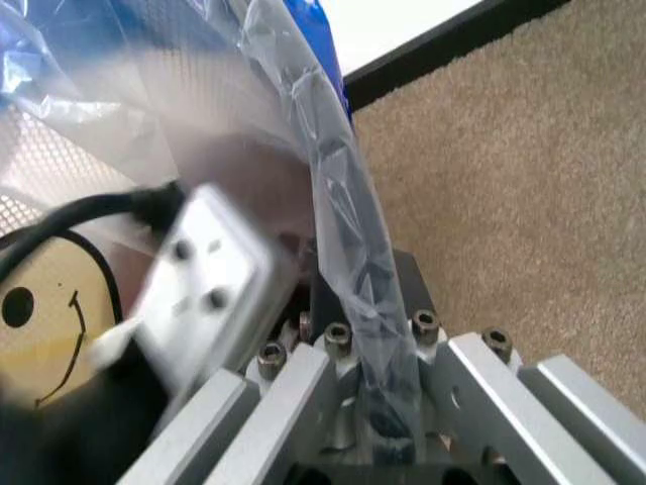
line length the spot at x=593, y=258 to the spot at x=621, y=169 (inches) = 2.9
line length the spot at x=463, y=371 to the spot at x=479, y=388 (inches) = 0.2
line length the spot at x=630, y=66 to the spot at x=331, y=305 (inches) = 16.9
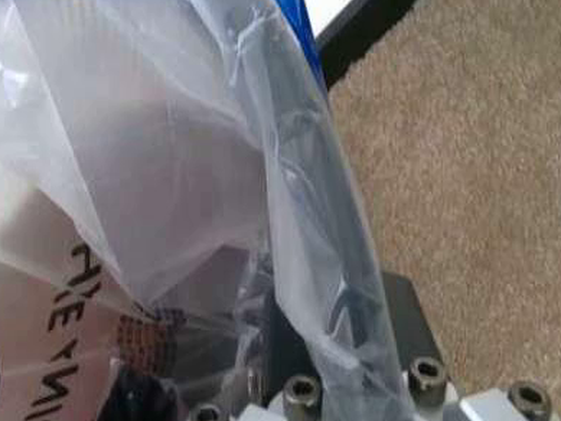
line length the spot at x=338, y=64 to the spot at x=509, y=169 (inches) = 7.0
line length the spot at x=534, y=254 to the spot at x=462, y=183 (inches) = 2.8
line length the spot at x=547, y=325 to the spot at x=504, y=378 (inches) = 1.7
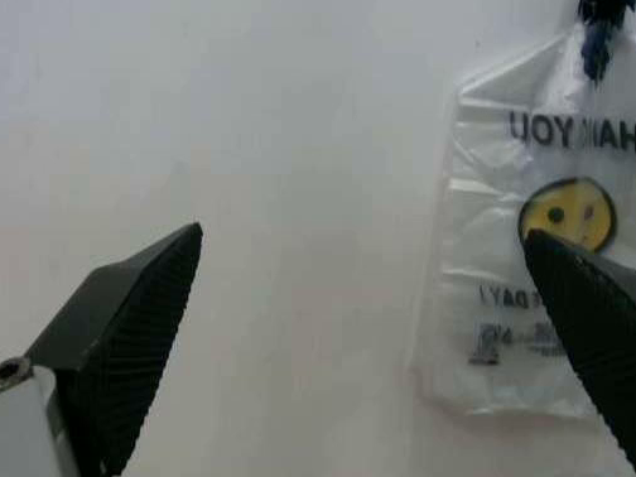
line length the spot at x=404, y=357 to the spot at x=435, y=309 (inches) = 3.0
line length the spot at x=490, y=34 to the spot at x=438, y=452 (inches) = 16.0
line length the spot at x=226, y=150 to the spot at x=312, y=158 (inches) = 3.8
